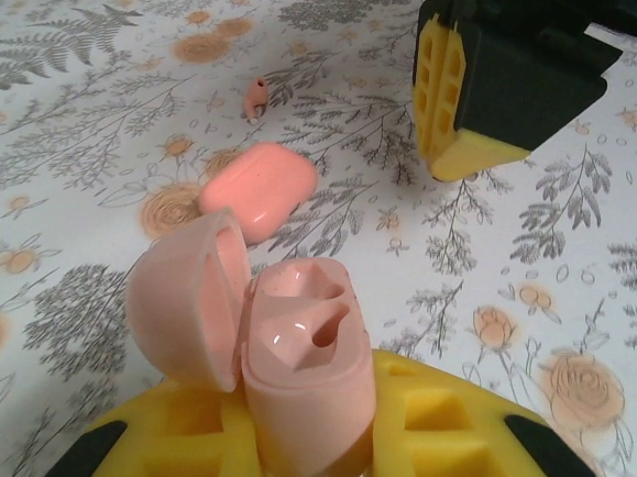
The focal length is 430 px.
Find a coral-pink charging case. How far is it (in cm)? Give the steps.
Position in the image: (287, 329)
Edge pixels: (163, 239), (370, 425)
Apparent size = √((370 − 163)² + (425 − 239)²) = 278 px
Real size ≈ 4.3 cm
Depth = focal length × real size / apparent size = 430 × 4.3 / 278 = 6.7 cm
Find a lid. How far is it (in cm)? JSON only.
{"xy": [187, 284], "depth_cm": 5.8}
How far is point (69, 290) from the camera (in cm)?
19.6
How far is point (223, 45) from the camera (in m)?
0.342
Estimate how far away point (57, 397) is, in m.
0.165
